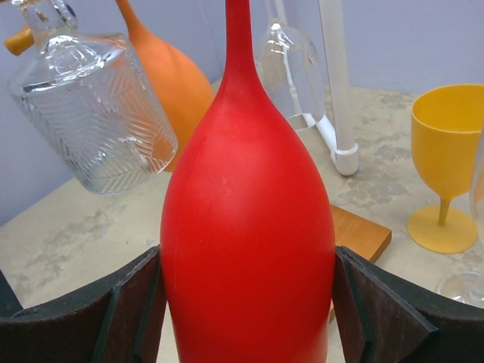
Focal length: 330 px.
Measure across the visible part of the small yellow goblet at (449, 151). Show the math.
Physical size ~ 18.3 cm
Opposite edges: (425, 247), (467, 84)
Size in the image = sqrt((467 - 425)**2 + (247 - 84)**2) = 168 px
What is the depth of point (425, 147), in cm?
29.6
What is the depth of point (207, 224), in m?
0.095
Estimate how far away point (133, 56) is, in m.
0.176
